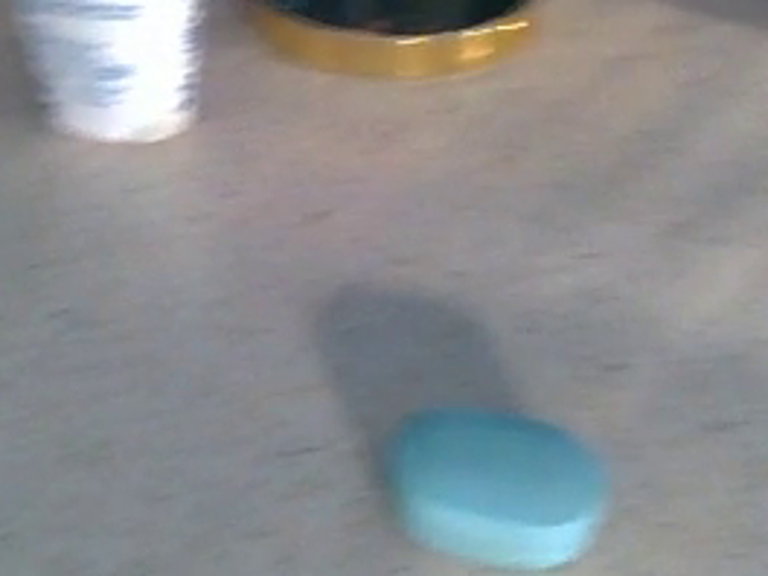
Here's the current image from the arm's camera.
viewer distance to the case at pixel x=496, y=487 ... 31.0 centimetres
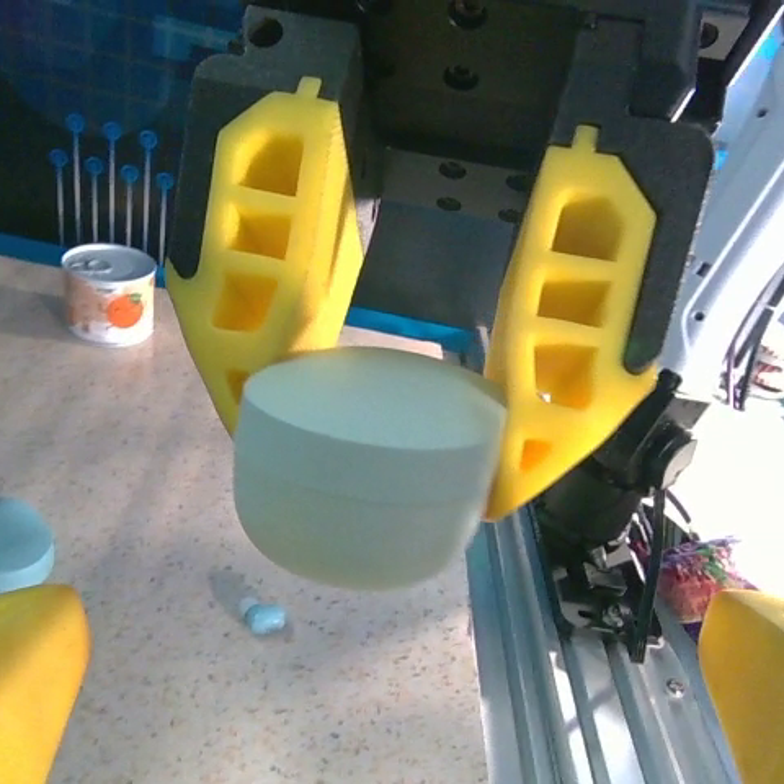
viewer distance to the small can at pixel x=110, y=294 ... 52.1 centimetres
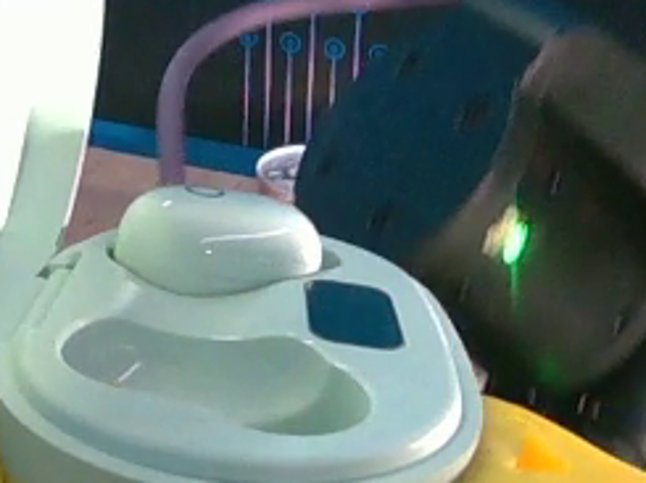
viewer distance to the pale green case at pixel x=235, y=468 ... 6.6 centimetres
